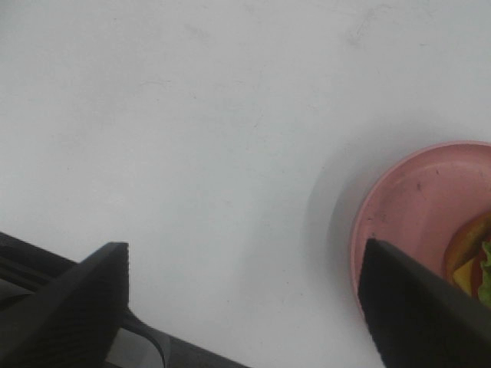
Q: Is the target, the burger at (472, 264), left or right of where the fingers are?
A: right
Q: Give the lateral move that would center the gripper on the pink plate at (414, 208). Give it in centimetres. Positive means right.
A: 15.0
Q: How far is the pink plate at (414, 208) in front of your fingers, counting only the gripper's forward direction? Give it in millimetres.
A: 195
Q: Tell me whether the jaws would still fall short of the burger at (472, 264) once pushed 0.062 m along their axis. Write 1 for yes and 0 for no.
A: 1
